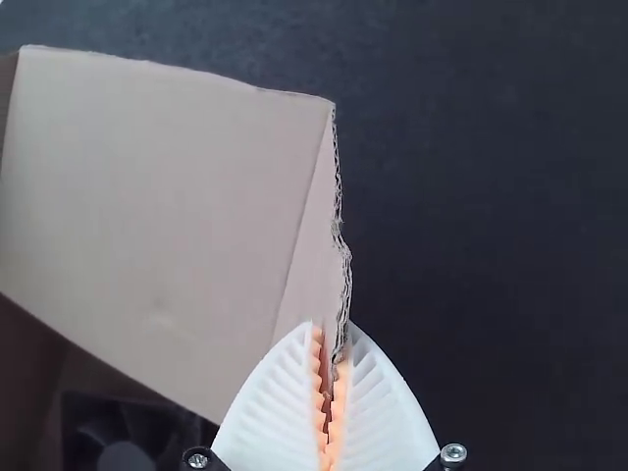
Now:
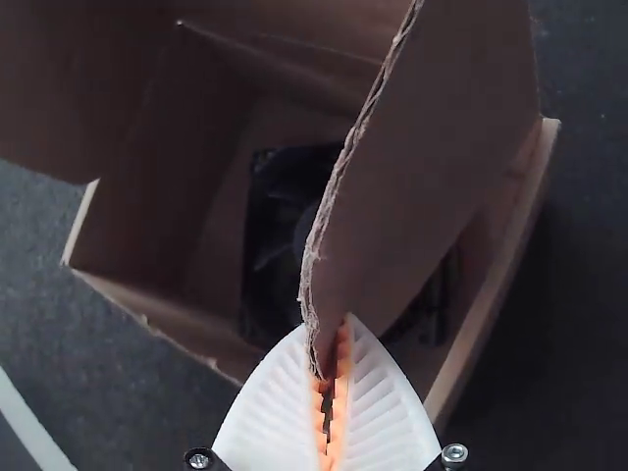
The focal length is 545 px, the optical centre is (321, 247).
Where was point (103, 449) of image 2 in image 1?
out of view
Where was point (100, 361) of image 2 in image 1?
out of view
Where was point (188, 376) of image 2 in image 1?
out of view
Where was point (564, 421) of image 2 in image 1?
out of view
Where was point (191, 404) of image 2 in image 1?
out of view
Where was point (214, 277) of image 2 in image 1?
out of view
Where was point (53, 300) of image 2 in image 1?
out of view
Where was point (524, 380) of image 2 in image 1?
out of view
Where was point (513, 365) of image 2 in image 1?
out of view
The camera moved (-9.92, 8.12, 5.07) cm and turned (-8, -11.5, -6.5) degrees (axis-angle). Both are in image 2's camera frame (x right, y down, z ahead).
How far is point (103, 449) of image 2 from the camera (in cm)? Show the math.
In image 1: out of view, so can't triangulate
Depth ≈ 30.3 cm
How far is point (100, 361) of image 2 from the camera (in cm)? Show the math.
In image 1: out of view, so can't triangulate
Depth ≈ 31.7 cm
